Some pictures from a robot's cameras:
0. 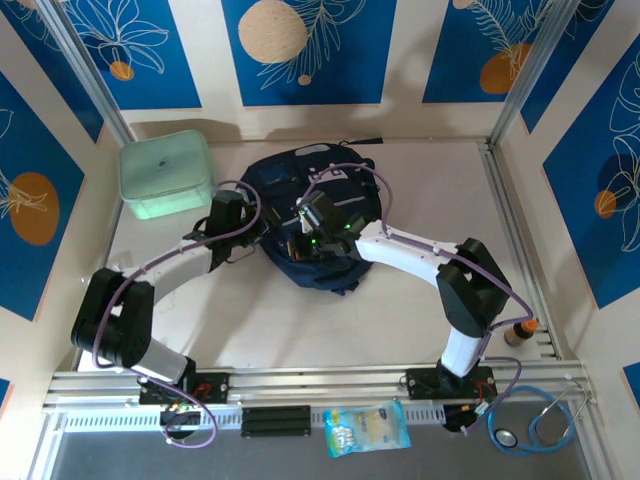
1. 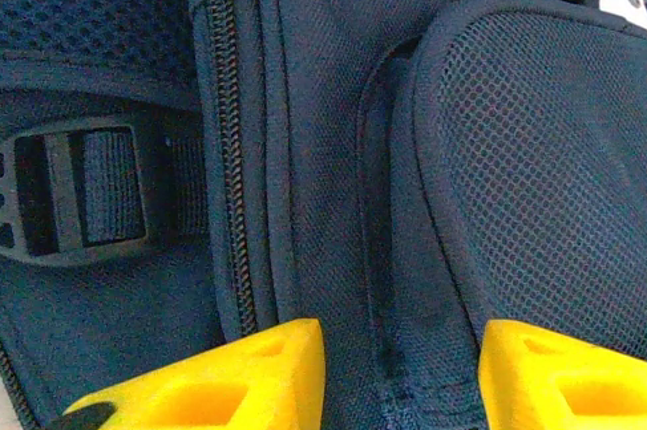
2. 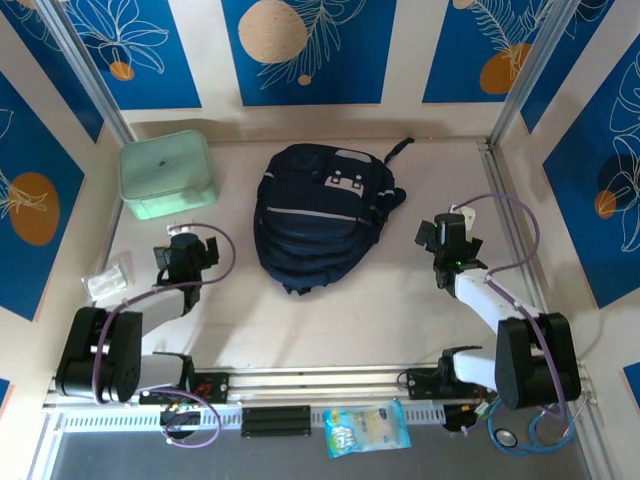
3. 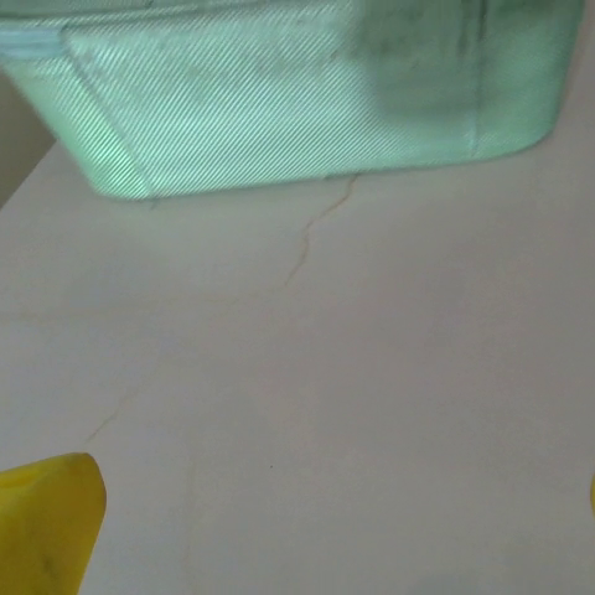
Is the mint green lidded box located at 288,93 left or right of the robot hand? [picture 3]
Left.
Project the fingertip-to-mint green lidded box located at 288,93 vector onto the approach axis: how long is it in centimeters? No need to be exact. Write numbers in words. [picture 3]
Fifteen centimetres.
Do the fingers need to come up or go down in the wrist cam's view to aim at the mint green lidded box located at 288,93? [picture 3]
Up.
